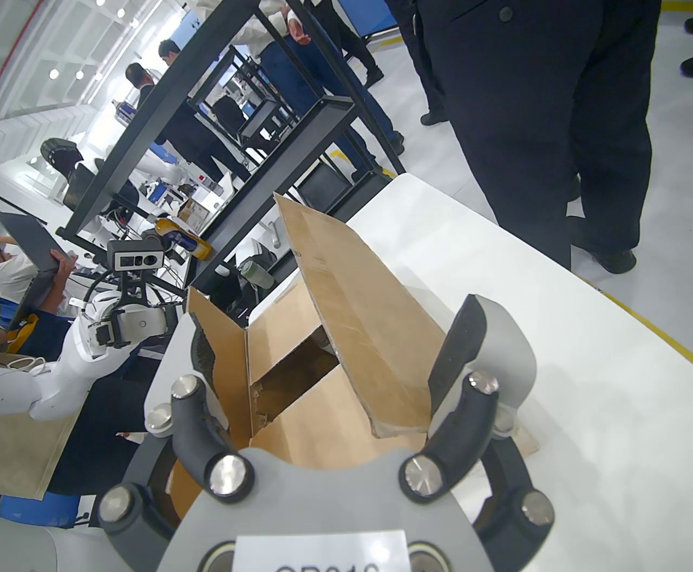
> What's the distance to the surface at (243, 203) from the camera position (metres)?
approx. 0.873 metres
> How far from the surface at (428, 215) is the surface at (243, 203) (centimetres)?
approx. 63.6 centimetres
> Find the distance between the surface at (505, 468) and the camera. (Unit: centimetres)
approx. 6.6 centimetres
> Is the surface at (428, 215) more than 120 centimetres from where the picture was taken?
no
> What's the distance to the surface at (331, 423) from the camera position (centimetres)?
approx. 21.7 centimetres
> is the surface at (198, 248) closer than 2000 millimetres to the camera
yes
